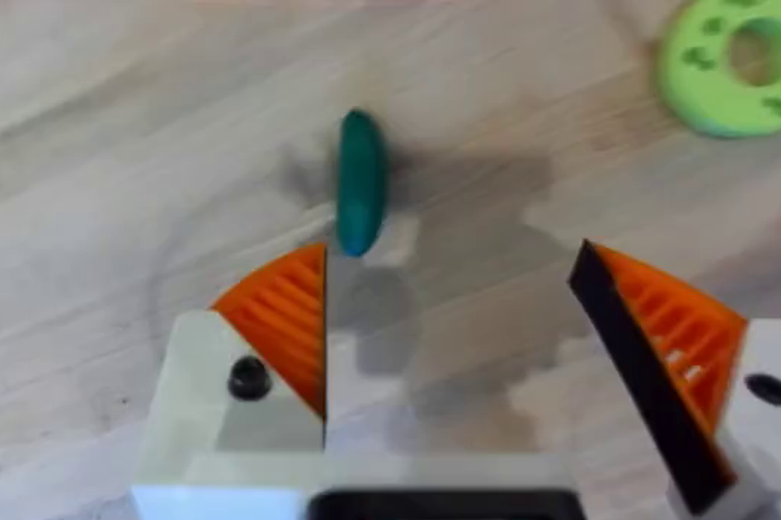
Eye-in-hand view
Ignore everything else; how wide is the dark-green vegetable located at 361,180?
1.2 inches

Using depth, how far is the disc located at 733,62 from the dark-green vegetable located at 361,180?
9.5 inches

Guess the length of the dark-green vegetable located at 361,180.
3.5 inches

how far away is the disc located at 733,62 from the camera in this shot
13.0 inches

